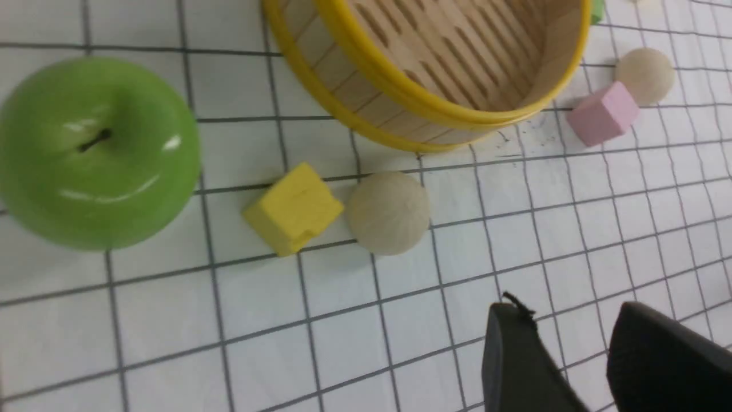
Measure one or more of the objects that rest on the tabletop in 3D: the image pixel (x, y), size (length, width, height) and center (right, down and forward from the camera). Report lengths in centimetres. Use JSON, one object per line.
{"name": "yellow cube", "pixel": [299, 207], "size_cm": [3.8, 3.4, 3.5], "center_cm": [-4.2, 0.4, 28.2]}
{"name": "beige round object", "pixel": [388, 213], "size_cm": [4.6, 3.8, 3.8], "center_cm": [1.2, 0.5, 30.9]}

